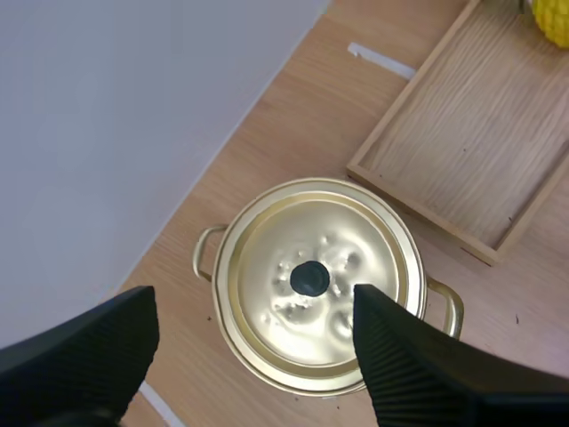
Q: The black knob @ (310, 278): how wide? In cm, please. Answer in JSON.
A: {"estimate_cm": 2.9}
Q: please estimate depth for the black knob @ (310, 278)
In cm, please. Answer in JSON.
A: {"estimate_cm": 25.2}
